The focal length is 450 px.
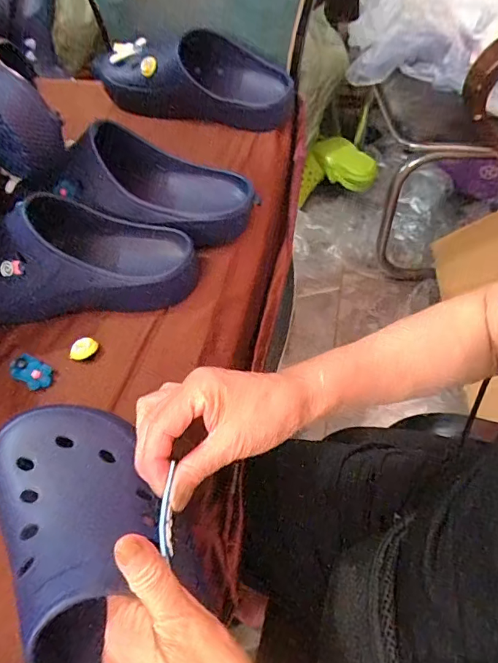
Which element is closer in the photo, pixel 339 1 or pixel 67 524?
pixel 67 524

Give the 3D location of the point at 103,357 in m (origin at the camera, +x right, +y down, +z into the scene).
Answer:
(-0.134, 0.024, 0.419)

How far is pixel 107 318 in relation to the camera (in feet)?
1.438

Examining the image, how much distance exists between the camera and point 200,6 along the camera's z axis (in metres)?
0.660

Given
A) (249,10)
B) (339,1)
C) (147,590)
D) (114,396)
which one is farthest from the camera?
(339,1)

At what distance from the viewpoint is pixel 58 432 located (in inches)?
11.93

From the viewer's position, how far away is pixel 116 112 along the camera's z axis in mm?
692

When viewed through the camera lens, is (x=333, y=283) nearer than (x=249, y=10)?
No

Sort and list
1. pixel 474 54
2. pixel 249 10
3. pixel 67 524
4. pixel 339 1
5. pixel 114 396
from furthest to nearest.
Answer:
pixel 339 1 → pixel 474 54 → pixel 249 10 → pixel 114 396 → pixel 67 524

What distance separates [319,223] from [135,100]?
0.809 metres

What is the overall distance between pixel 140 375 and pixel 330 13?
1356 millimetres

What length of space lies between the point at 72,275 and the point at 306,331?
825 millimetres

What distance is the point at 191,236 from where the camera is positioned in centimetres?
46.4

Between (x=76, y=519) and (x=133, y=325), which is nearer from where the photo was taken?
(x=76, y=519)

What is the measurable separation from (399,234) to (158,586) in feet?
4.301

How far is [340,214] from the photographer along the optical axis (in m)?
1.368

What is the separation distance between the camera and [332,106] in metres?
1.574

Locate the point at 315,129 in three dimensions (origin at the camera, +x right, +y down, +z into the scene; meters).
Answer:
(0.189, -0.573, 1.287)

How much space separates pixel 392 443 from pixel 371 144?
119.8 centimetres

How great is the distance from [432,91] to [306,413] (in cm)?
89.8

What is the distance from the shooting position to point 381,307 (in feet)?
4.012

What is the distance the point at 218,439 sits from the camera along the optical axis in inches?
11.46

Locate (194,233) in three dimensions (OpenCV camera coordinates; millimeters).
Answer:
(-57, -101, 468)
